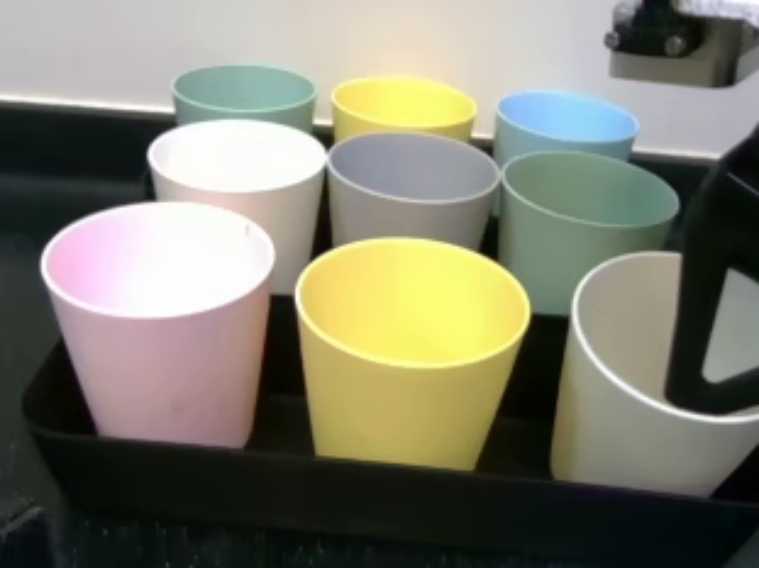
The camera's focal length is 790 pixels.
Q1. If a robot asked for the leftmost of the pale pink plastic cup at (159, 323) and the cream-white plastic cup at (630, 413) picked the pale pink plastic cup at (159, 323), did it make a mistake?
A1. No

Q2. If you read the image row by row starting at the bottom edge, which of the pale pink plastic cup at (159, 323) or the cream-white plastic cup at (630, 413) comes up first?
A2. The cream-white plastic cup

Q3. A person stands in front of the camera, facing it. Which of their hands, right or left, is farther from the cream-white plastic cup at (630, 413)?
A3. Right

